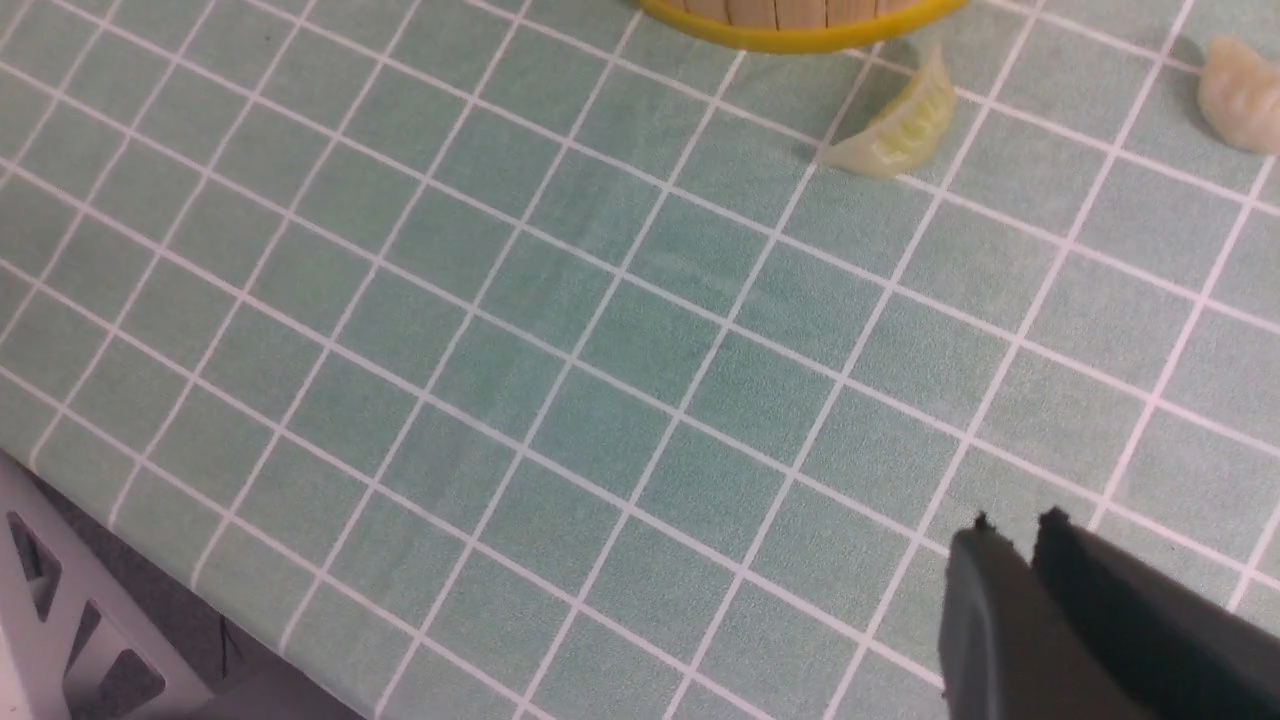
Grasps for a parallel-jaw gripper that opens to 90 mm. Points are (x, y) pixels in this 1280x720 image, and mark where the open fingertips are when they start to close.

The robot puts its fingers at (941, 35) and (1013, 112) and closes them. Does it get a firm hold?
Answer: No

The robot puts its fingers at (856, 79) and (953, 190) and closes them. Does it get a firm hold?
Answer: Yes

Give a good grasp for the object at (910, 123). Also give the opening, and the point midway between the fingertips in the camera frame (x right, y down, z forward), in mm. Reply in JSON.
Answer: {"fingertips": [[866, 101], [944, 173]], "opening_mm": 41, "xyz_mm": [92, -90, 341]}

